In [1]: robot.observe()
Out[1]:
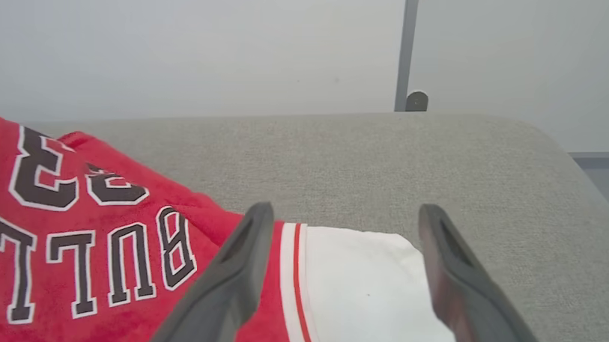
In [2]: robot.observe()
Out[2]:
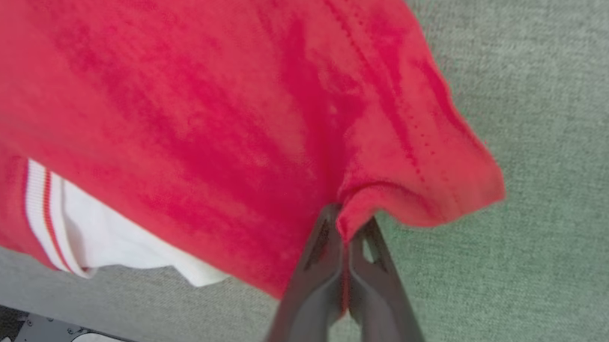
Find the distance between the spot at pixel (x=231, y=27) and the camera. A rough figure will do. 109 millimetres
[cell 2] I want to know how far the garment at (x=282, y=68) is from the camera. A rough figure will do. 108 millimetres
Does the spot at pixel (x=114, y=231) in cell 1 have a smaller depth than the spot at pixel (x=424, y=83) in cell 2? nope
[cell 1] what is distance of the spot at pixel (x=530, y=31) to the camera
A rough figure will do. 607 millimetres
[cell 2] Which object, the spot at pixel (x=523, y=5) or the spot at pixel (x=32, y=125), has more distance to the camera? the spot at pixel (x=32, y=125)
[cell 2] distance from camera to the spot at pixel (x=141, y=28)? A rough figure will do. 116 millimetres
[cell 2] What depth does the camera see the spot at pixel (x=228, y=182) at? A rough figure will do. 120 millimetres
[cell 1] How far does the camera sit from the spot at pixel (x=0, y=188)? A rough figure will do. 252 millimetres
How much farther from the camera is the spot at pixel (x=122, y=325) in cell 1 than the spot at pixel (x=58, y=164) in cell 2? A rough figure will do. 122 millimetres
